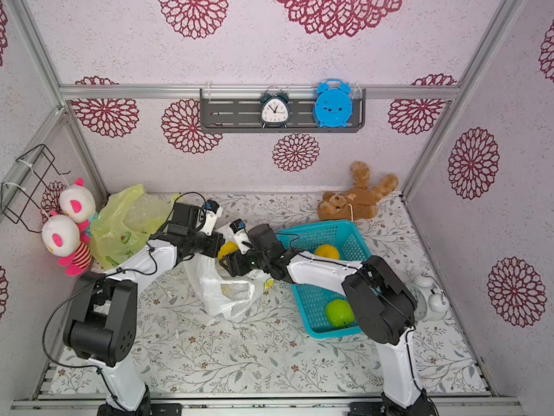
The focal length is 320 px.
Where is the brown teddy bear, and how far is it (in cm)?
(360, 202), 111.0 cm
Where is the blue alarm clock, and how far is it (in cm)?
(333, 101), 91.7 cm
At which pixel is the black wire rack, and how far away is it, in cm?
(22, 195), 76.5 cm
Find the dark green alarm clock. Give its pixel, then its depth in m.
(275, 110), 0.919 m
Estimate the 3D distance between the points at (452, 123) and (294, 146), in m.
0.499
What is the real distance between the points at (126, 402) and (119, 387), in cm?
6.5
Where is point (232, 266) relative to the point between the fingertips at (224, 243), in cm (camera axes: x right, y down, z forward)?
2.6, 6.1, -6.8
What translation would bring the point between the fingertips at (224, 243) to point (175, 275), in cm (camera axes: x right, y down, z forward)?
-15.9, 10.6, 6.9
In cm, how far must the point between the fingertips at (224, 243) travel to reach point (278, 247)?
21.1
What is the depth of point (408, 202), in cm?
128.8
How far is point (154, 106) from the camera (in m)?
1.001
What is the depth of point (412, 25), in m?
0.831
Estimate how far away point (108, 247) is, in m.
0.947
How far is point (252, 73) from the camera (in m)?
0.926
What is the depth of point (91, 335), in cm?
49.2
